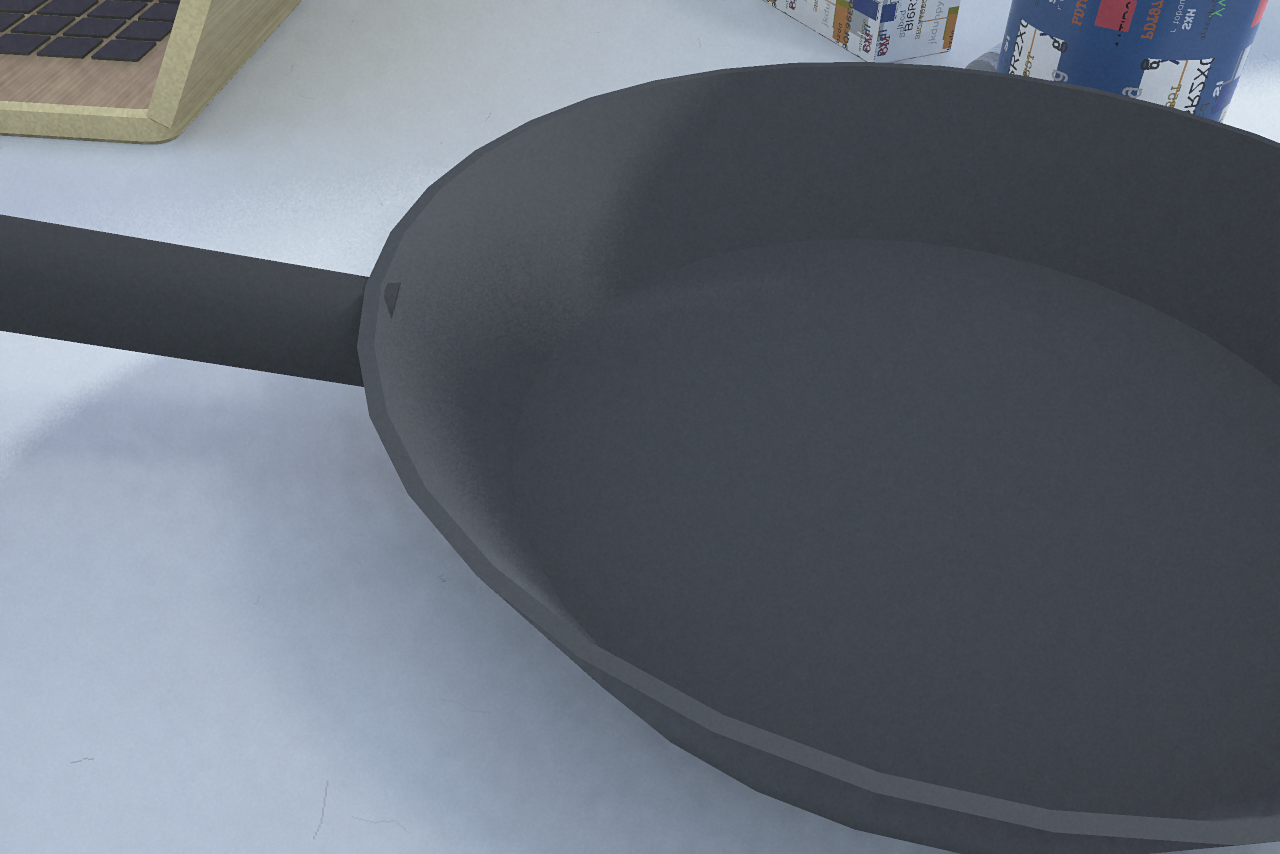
(1) What's the z-distance of the point at x=774, y=273 from the camera in mm? A rough figure will do.
Solution: Relative to the camera, the point at x=774, y=273 sits at a depth of 308 mm.
(2) Which one is less deep in the scene, the point at x=1209, y=101 or the point at x=794, y=1?
Solution: Between the point at x=794, y=1 and the point at x=1209, y=101, the nearer to the camera turns out to be the point at x=1209, y=101.
(3) How far into the scene is the point at x=771, y=657, counting from the camera in mm? A rough figure will do.
Solution: From the lens, the point at x=771, y=657 is about 205 mm away.
